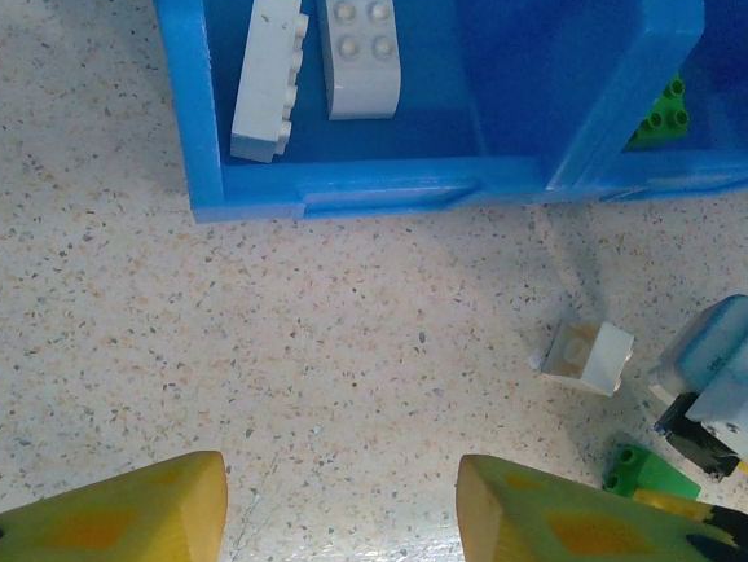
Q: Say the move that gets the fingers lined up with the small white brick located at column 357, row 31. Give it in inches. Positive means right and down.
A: 0, -3
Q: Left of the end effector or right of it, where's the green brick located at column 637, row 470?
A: right
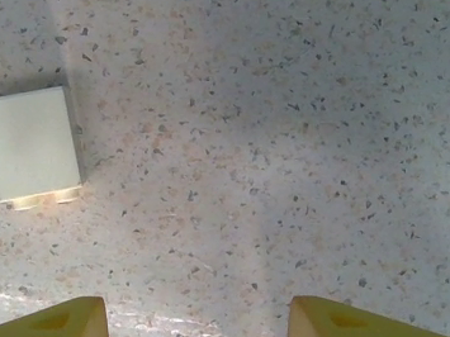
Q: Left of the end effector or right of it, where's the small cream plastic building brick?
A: left
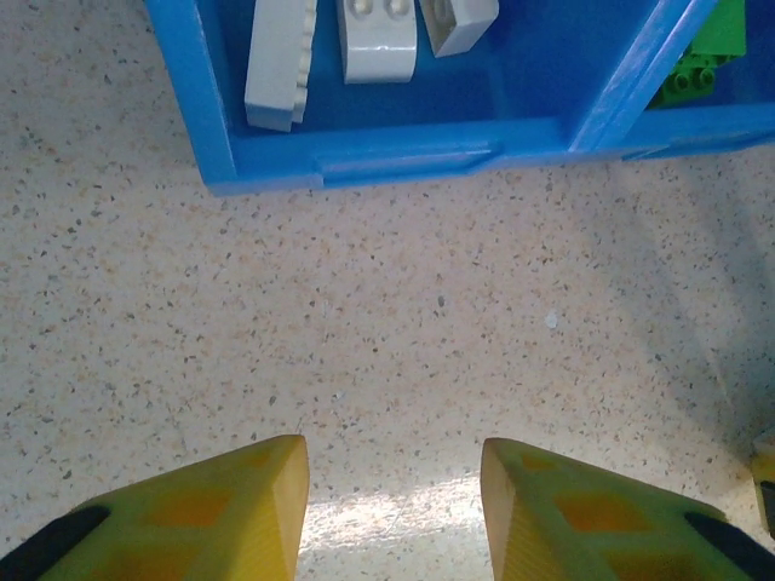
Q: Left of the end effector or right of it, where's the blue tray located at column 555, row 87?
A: right
